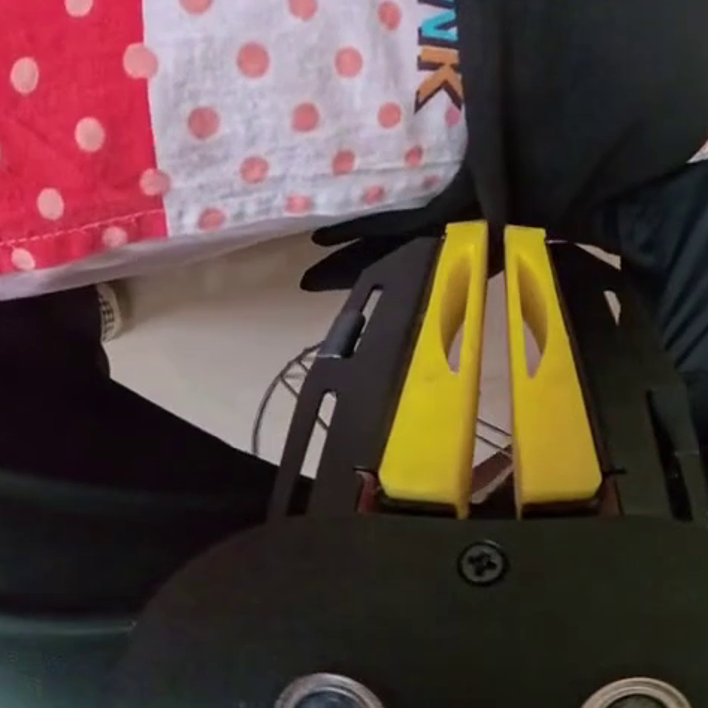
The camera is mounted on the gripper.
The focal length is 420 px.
(1) What's the camera depth reading for the surface at [653, 238]?
A: 19.9 cm B: 42.3 cm
Solution: B
(2) Which one is less deep in the scene, the surface at [260, 185] or the surface at [608, 445]?
A: the surface at [608, 445] B: the surface at [260, 185]
Solution: A
(3) The surface at [277, 205] — depth?
A: 15.3 cm B: 31.1 cm C: 63.4 cm
Solution: A
(4) Measure how far the surface at [610, 610] and the surface at [214, 386] are from each other.
A: 156.9 cm B: 81.9 cm
Solution: B
(5) How much is the distance from the surface at [608, 445] to the surface at [653, 238]?
A: 50.8 cm B: 85.7 cm
Solution: A
